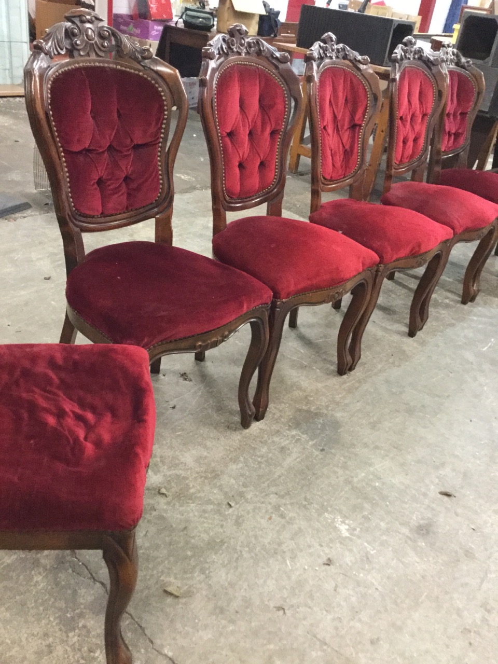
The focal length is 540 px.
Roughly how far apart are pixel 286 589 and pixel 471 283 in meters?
1.87

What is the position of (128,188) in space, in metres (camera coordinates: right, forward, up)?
(-0.35, 1.55, 0.41)

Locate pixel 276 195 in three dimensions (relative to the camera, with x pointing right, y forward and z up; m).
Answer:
(0.10, 1.93, 0.49)

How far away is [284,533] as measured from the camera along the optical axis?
137cm

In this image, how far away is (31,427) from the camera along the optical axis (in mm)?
887

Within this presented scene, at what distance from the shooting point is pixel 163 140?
5.10ft

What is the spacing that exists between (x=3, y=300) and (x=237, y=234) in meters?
1.01

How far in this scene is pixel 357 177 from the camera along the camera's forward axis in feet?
7.23

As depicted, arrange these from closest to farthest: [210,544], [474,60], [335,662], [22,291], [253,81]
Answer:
1. [335,662]
2. [210,544]
3. [253,81]
4. [22,291]
5. [474,60]

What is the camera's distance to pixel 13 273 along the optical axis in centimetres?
227

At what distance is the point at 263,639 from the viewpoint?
1.14 metres

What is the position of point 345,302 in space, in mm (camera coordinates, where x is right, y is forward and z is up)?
(447, 2506, 136)

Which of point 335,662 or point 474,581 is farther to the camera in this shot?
point 474,581

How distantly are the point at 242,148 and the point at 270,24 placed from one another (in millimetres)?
3727

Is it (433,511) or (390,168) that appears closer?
(433,511)

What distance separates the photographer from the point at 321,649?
44.6 inches

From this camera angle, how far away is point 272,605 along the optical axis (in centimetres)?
120

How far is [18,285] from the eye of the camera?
2.19 metres

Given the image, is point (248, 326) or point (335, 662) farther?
point (248, 326)

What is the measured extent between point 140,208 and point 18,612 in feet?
3.51

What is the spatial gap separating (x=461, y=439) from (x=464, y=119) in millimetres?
1774

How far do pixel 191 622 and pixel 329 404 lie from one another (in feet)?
2.87

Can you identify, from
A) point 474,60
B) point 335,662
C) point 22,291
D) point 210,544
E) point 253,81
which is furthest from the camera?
point 474,60
